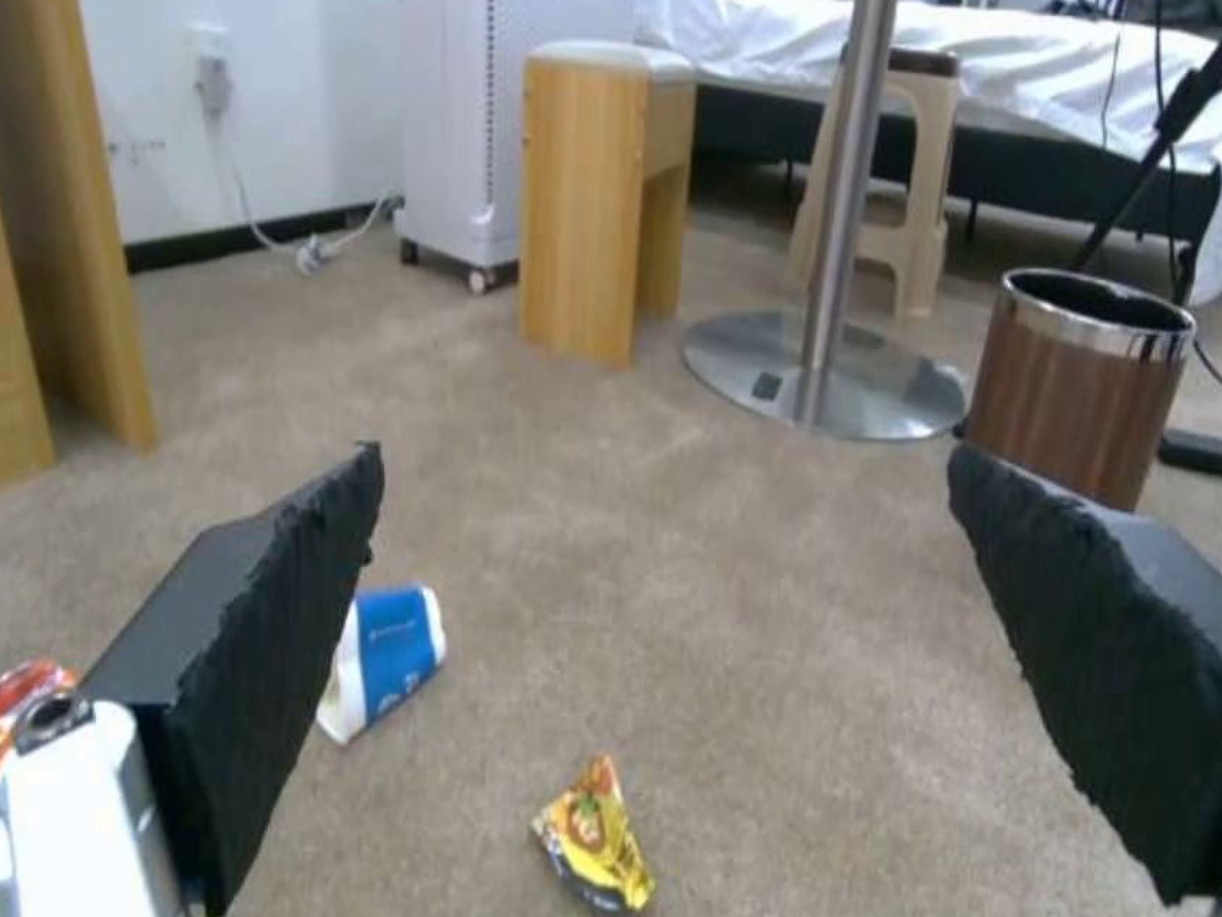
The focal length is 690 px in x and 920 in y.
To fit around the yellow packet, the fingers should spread 0.06 m.
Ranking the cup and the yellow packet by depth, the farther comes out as the cup.
